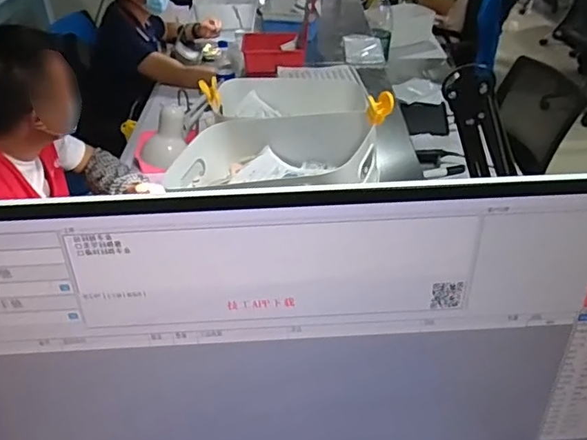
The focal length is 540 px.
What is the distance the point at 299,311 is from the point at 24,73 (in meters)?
0.939

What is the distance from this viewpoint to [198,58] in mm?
2186

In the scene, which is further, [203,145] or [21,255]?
[203,145]

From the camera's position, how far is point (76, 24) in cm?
224.2

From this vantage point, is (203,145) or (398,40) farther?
(398,40)

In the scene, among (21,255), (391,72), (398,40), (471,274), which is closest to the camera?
(21,255)

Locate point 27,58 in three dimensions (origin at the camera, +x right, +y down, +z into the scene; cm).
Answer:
(-52.7, -31.8, 106.4)

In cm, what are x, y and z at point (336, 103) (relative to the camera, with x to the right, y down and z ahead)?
(9.3, -25.6, 120.8)

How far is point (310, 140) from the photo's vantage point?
0.907m

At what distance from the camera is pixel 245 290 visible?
1.151ft

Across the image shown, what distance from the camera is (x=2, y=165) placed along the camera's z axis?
113.5cm

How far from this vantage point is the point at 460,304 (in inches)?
14.41

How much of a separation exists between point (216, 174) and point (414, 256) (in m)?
0.627

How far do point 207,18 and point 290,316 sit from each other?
214.9 cm

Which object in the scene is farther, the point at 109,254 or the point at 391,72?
the point at 391,72

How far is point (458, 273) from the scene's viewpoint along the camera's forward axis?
357mm

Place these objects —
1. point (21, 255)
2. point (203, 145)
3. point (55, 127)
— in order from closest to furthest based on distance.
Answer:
point (21, 255)
point (203, 145)
point (55, 127)

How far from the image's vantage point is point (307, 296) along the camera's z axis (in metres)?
0.357

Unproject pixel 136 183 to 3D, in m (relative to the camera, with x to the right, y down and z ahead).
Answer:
(-0.392, -0.091, 1.333)

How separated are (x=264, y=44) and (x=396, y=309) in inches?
52.38

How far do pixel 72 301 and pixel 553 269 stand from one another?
0.316 metres

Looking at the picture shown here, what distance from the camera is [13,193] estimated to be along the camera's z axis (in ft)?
3.733

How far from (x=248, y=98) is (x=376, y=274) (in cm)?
86.1
